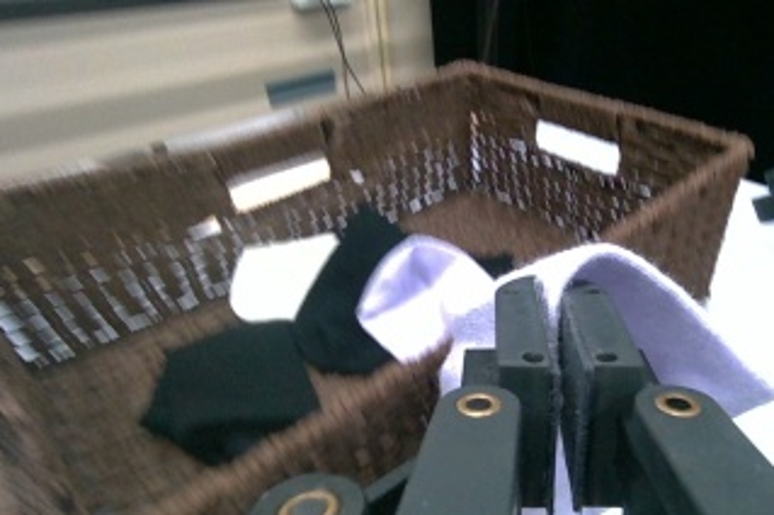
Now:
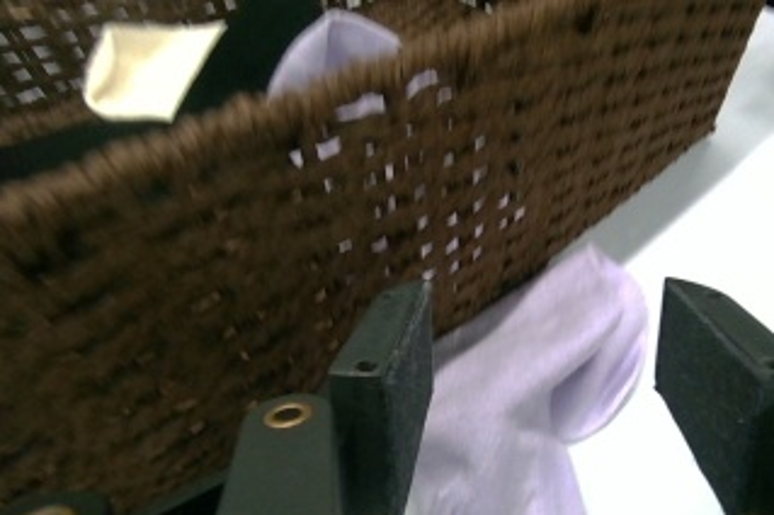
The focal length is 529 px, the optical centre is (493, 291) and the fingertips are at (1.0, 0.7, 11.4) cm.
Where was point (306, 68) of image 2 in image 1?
[394, 280]
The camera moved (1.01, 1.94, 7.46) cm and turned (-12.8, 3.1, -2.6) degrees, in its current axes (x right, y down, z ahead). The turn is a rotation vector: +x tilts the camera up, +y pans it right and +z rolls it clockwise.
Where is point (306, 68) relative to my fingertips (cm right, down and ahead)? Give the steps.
In image 1: (394, 280)
Lens distortion: small
Corrected for the turn = (394, 280) rotated by (12.8, -3.1, 2.6) degrees = (364, 153)
Disparity in y = 153 − 68 = 85 px
Pixels from centre = 153 − 291 = -138 px
Depth = (focal length × move down − pixels from centre × move ahead) ÷ disparity = (529 × 1.94 − (-138) × 7.46) ÷ 85 = (1026.26 − (-1029.48)) ÷ 85 = 2055.74 ÷ 85 = 24.2 cm
Right of the camera = (x − centre x) × depth ÷ focal length = (306 − 493) × 24.2 ÷ 529 = -8.6 cm
Down from the camera = (y − centre y) × depth ÷ focal length = (68 − 291) × 24.2 ÷ 529 = -10.2 cm
From the fingertips = (right, down, depth) − fingertips = (-8.6, -10.2, 24.2) − (1.0, 0.7, 11.4) = (-9.6, -10.9, 12.8) cm
If I closed now, would that point be between the fingertips? no
